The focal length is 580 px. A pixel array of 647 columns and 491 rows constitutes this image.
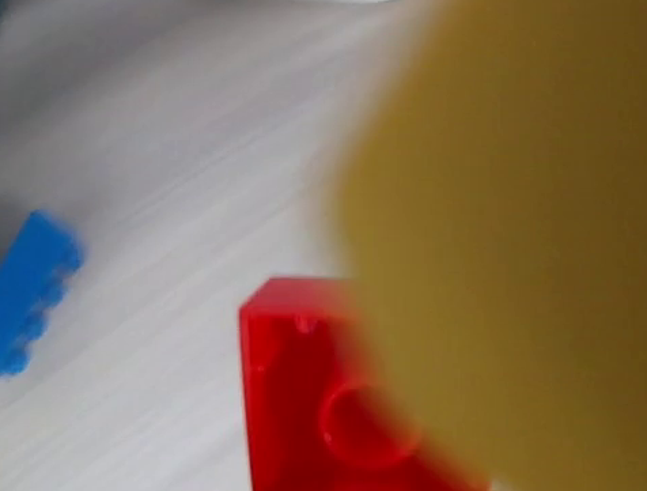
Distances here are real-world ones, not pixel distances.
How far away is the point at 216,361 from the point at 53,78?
14.6 cm

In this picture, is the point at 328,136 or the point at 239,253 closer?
the point at 239,253

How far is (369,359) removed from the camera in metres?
0.067

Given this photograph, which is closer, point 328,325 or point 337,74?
point 328,325

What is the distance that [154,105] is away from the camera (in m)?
0.242

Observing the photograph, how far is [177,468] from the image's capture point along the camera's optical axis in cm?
22.2

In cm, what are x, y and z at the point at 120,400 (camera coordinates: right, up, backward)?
(-8.5, -6.4, -21.9)

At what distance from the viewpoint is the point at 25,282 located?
0.186 m

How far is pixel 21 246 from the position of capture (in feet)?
0.613

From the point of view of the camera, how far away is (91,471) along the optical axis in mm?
210

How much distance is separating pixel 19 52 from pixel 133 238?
106 millimetres

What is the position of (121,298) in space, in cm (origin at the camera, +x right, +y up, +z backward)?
(-8.4, -2.2, -22.6)

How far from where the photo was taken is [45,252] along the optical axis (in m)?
0.190

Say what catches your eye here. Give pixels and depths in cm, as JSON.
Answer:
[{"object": "red lego", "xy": [355, 464], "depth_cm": 6.6}]

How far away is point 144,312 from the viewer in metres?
0.229

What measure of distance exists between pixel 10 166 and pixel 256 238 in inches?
4.57

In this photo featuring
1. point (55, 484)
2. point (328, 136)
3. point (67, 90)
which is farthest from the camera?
point (328, 136)

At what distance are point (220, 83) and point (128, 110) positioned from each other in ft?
0.148
